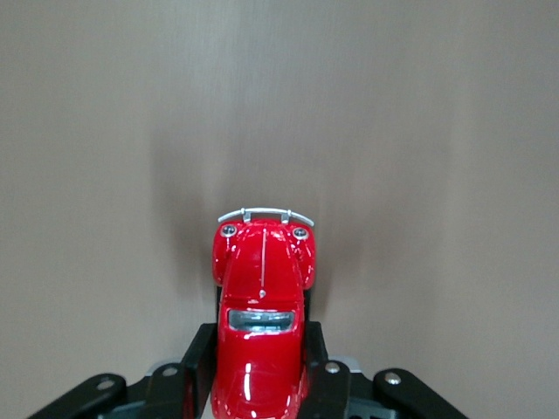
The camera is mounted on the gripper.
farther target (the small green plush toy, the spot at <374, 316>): No small green plush toy in view
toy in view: Yes
